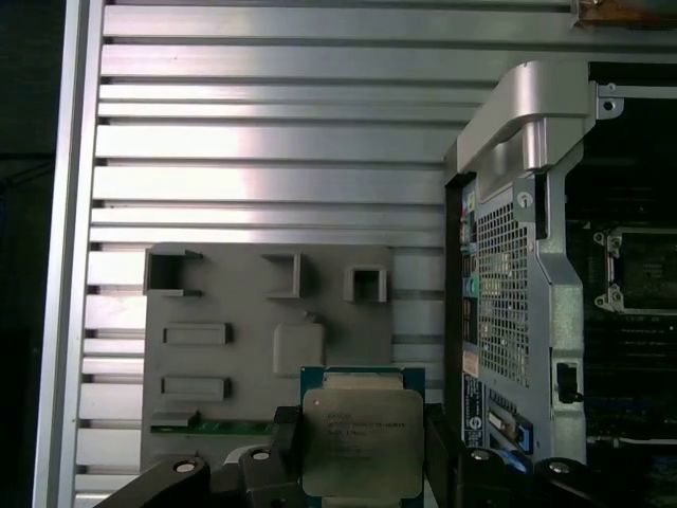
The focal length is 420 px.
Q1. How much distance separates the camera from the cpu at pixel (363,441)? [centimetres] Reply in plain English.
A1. That's 14.7 cm.

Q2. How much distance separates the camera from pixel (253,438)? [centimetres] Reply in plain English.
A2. That's 36.2 cm.

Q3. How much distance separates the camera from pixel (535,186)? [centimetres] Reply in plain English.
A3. That's 23.2 cm.

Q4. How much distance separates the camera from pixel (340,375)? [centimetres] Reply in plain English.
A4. That's 16.0 cm.

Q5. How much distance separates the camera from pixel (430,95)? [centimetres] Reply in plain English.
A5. That's 39.6 cm.

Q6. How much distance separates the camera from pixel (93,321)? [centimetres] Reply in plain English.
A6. That's 38.0 cm.

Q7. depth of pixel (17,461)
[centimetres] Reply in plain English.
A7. It's roughly 118.2 cm from the lens.

